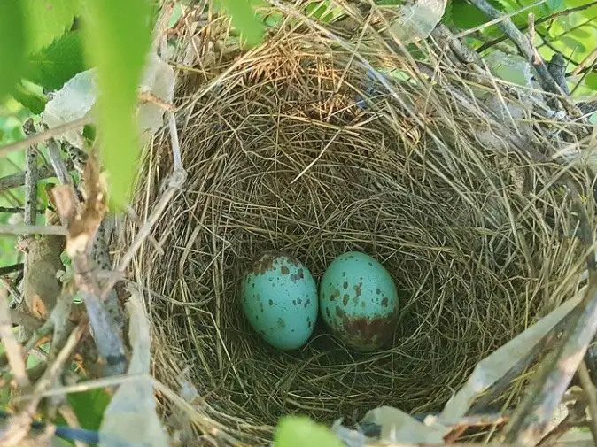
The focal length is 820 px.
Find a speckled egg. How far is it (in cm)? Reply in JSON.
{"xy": [359, 301], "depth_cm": 23.7}
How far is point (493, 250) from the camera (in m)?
0.224
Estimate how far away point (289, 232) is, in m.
0.261
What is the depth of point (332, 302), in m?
0.243
